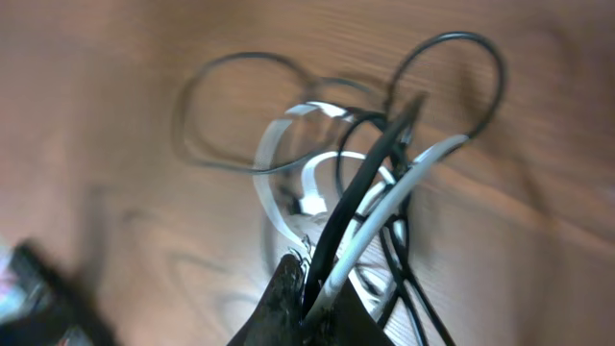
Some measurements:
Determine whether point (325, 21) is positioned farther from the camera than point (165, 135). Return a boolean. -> false
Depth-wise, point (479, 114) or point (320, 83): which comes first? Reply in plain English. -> Of point (479, 114) and point (320, 83), nearest the camera position is point (479, 114).
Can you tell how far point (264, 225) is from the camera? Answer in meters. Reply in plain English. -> The picture puts point (264, 225) at a depth of 0.348 m.
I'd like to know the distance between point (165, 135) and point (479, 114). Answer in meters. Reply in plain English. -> distance from point (165, 135) to point (479, 114) is roughly 0.379 m
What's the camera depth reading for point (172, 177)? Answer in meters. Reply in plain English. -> Point (172, 177) lies at roughly 0.420 m from the camera.
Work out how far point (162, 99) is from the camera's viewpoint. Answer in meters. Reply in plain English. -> The distance between the lens and point (162, 99) is 0.439 m.
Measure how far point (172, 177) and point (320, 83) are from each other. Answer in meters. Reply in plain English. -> The actual distance between point (172, 177) and point (320, 83) is close to 0.238 m.
